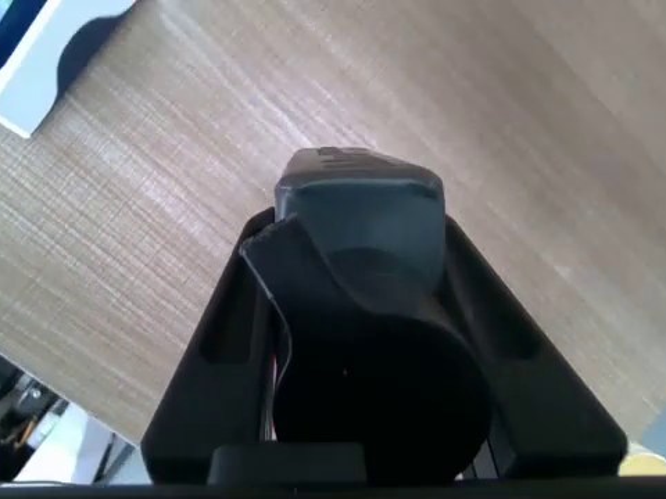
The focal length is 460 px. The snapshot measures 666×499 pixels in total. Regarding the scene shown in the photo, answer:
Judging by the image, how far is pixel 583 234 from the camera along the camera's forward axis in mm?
317

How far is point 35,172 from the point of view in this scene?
235 mm

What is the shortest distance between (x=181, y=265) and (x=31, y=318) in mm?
86

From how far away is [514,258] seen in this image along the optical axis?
0.31m

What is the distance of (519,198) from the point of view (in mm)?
303

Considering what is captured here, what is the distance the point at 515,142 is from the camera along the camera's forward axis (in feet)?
0.98

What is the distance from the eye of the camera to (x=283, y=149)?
0.27 m

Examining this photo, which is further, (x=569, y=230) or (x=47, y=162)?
(x=569, y=230)

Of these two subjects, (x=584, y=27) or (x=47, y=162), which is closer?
(x=47, y=162)

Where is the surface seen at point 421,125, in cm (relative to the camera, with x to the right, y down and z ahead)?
(5.4, -7.7, 28.4)

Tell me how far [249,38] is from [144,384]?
210mm

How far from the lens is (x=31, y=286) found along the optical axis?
0.788 feet

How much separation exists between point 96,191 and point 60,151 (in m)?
0.03

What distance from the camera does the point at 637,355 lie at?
0.33 m

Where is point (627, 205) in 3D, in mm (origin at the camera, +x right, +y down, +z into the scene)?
(203, -30, 323)

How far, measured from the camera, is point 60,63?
211 millimetres

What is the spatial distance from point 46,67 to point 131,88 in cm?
4.7

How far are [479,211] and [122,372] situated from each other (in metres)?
0.24

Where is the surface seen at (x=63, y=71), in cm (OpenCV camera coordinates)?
(-13.5, -8.9, 21.8)

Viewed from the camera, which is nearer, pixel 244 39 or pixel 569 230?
pixel 244 39

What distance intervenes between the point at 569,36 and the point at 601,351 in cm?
21.4
